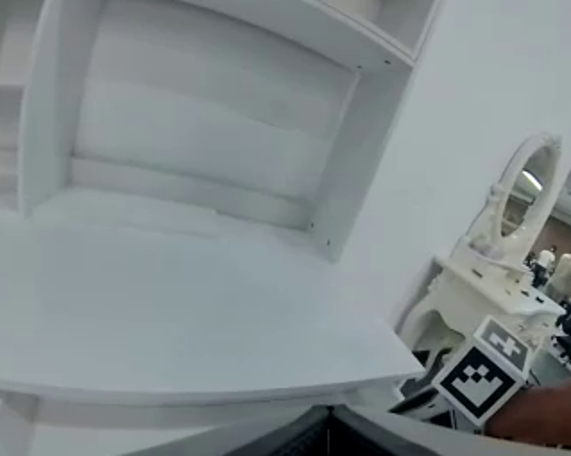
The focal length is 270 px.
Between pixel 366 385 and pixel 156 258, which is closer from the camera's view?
pixel 366 385

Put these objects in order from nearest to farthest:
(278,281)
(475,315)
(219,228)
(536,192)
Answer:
(278,281) < (219,228) < (475,315) < (536,192)

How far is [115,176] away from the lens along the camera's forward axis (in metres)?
0.667

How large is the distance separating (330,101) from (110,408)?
850 mm

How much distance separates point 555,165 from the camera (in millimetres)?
1118

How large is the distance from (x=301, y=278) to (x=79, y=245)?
41.7 centimetres

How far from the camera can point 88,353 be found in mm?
243

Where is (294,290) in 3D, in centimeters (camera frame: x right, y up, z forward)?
(1.5, -11.7, 49.6)

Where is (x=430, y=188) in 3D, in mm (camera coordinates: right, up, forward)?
(575, 174, 1001)

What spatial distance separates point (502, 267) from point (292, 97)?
1.210 meters

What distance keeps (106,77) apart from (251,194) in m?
0.485

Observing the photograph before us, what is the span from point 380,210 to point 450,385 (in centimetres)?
82.1

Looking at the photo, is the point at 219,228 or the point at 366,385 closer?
the point at 366,385

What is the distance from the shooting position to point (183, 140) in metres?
0.700

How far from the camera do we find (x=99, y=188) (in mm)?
662

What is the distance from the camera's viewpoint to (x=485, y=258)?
105.2 centimetres

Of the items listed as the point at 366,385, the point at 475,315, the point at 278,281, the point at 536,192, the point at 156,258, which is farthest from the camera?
the point at 536,192

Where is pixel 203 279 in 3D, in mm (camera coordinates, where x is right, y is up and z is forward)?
(-138, -84, 442)

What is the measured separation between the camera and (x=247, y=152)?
75.7 cm

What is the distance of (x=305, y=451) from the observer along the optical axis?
68 mm

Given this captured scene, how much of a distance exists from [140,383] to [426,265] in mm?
1254

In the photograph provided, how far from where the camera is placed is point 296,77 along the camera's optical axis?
2.339 ft

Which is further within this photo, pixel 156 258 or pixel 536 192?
pixel 536 192
